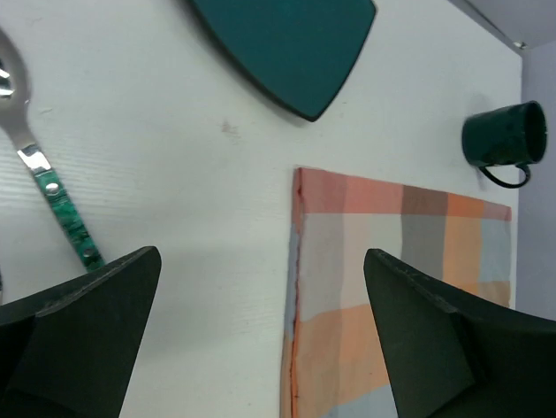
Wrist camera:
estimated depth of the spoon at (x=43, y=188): 0.213 m
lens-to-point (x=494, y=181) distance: 0.537 m
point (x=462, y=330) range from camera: 0.071 m
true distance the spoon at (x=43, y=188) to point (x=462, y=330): 0.236 m
